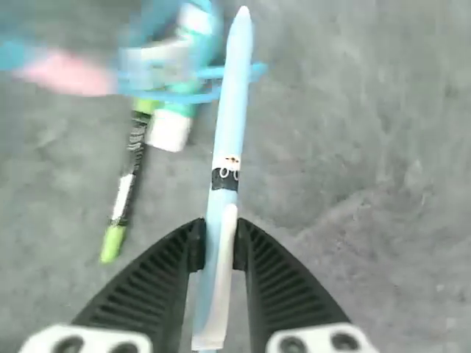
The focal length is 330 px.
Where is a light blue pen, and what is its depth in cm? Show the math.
Location: (210, 325)
Edge pixels: (212, 178), (238, 180)
Size in the image = √((238 - 212)² + (180 - 178)²) = 26 px
Physical size ≈ 1.1 cm
Distance = focal length × physical size / size in the image = 330 × 1.1 / 26 = 14.0 cm
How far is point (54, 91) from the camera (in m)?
0.20
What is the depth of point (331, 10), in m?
0.21
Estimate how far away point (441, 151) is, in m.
0.23
